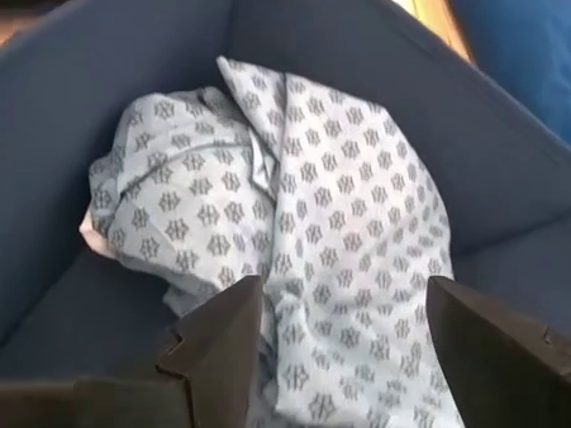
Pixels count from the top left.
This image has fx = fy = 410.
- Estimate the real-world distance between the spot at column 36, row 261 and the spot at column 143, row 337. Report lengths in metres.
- Approximately 0.071m
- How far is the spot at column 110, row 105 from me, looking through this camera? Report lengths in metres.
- Approximately 0.203m
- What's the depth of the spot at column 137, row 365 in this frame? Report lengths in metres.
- Approximately 0.062m
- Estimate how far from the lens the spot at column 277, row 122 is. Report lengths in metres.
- Approximately 0.214m
